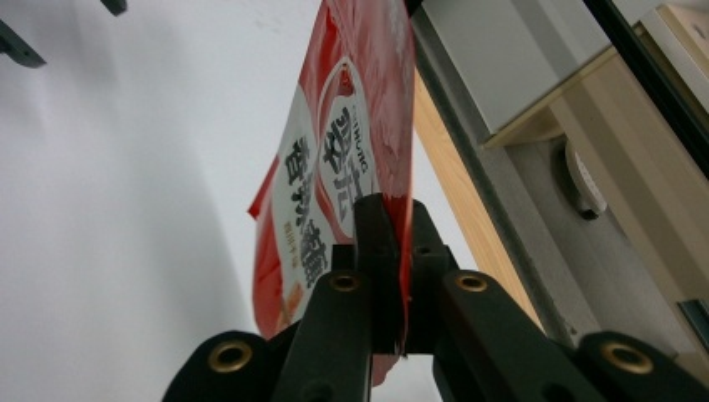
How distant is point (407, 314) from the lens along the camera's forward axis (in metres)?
0.078

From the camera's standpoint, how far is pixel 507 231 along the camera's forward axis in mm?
1452

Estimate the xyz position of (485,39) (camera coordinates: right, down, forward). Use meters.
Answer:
(0.541, -0.662, 1.484)

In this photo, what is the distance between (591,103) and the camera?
4.108 feet

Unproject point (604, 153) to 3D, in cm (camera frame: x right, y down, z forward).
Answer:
(86.5, -16.4, 124.5)

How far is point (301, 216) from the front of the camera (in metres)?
0.173

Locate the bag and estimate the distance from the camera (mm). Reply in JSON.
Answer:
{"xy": [335, 168], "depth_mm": 141}

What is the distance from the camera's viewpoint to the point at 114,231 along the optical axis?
294 mm

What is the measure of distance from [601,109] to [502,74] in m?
0.391

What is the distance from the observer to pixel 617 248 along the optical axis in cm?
174.6

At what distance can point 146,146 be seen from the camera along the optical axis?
0.338 metres

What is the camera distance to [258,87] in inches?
16.75

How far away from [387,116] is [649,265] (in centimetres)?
148.7

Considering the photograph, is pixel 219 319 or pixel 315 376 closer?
pixel 315 376

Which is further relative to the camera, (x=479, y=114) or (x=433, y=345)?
(x=479, y=114)

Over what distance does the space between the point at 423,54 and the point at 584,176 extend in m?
0.944

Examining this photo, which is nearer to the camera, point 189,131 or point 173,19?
point 189,131

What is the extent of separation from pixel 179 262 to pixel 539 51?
57.01 inches
